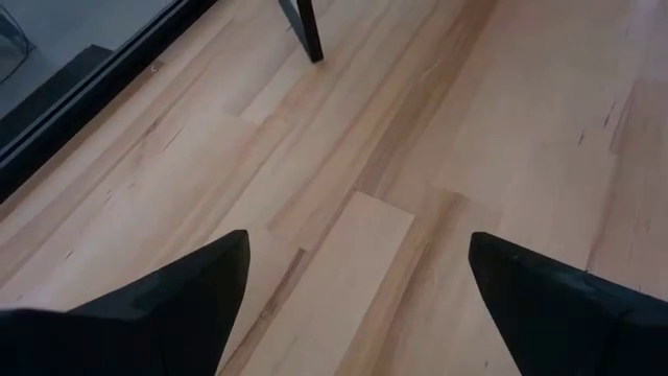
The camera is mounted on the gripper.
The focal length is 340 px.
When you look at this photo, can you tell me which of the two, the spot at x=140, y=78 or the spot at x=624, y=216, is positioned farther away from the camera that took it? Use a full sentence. Depth comparison of the spot at x=140, y=78 and the spot at x=624, y=216: the farther is the spot at x=140, y=78.
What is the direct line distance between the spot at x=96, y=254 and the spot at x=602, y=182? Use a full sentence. Taking depth into account, the spot at x=96, y=254 and the spot at x=602, y=182 are 13.0 inches apart.
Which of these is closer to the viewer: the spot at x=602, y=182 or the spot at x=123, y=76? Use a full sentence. Weighing the spot at x=602, y=182 against the spot at x=123, y=76 for camera distance, the nearer is the spot at x=602, y=182.
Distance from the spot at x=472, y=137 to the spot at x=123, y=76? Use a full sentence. From the spot at x=123, y=76 to the spot at x=472, y=137 it is 12.2 inches.
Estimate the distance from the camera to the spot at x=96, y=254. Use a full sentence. Measured from the camera, the spot at x=96, y=254 is 9.1 inches away.
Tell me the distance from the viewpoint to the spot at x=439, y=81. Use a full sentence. The camera sees the spot at x=439, y=81 at a depth of 10.2 inches.
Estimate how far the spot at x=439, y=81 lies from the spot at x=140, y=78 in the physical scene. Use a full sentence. The distance separating the spot at x=140, y=78 and the spot at x=439, y=81 is roughly 10.8 inches.
